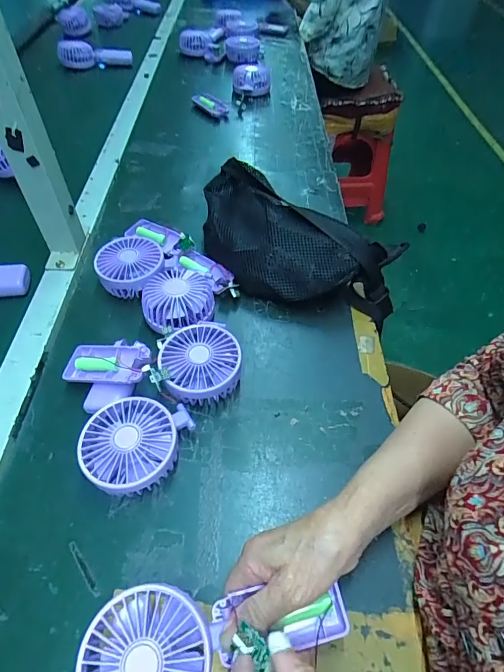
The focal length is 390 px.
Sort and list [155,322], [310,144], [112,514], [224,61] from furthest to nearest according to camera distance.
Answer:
[224,61] → [310,144] → [155,322] → [112,514]

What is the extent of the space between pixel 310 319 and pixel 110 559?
335 mm

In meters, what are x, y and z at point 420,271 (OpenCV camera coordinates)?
(0.732, -0.280, 1.709)

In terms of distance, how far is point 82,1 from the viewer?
4.634ft

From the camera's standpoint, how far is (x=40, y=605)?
0.314m

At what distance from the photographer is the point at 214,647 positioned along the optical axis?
0.271 metres

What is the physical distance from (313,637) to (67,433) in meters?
0.291

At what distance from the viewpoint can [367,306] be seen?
0.524m

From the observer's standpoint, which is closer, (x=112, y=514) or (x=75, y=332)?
(x=112, y=514)

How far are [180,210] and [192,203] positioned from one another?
0.083ft

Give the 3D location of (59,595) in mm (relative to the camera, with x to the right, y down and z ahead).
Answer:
(-156, 210, 319)

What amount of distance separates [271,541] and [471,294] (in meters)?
1.630

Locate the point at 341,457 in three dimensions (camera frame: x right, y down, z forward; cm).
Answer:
(9.0, 12.1, 39.2)

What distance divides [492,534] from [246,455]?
22.0 centimetres

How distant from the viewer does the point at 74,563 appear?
33.4 cm

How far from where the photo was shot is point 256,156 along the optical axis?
76.7 cm

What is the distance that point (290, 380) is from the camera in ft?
1.465

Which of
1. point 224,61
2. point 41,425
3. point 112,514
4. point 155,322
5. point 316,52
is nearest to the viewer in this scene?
point 112,514

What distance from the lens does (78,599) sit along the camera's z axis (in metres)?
0.318

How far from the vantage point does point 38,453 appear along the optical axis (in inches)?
15.62

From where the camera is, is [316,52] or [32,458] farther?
[316,52]

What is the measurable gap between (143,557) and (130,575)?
0.63 inches

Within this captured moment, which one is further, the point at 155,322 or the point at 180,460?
the point at 155,322
